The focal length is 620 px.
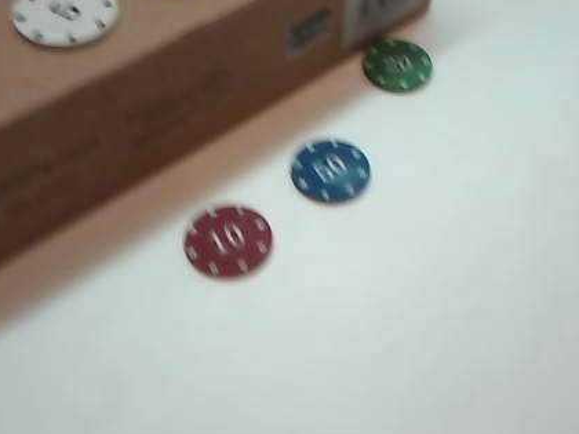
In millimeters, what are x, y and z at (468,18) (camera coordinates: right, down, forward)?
(104, -115, 364)

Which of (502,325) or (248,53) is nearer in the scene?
(502,325)

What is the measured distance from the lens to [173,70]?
0.26 metres

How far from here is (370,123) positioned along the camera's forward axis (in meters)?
0.32

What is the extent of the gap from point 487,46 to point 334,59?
0.299 feet

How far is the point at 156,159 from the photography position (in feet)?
0.95

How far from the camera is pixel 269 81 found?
12.13 inches

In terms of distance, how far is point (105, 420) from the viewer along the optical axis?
23.4cm

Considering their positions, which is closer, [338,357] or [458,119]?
[338,357]

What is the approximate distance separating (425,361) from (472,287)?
0.04m

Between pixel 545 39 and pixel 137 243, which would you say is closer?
pixel 137 243

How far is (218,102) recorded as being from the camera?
293 mm

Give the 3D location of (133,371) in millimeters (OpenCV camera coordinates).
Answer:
(-60, 60, 245)

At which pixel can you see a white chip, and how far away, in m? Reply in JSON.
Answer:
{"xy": [66, 13], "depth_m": 0.255}

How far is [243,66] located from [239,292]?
102 mm

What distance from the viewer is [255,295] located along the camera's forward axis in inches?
10.36

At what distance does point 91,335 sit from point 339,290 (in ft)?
0.33

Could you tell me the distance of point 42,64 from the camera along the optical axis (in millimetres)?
243
